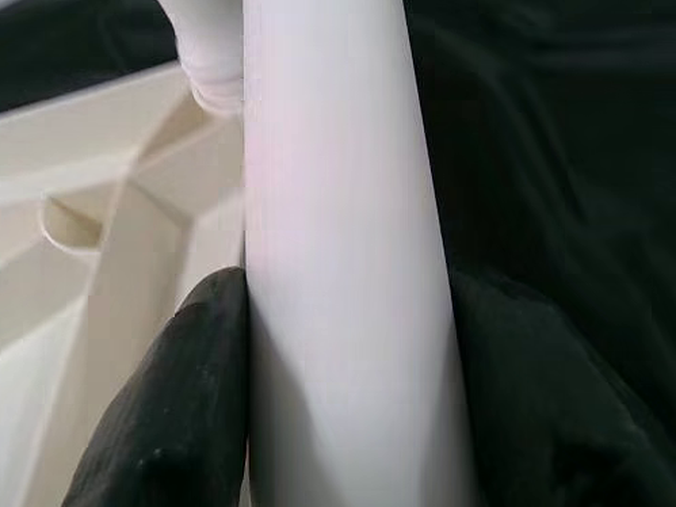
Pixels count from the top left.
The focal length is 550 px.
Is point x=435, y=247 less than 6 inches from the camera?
yes

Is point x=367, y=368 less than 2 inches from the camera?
no

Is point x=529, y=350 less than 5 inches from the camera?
yes

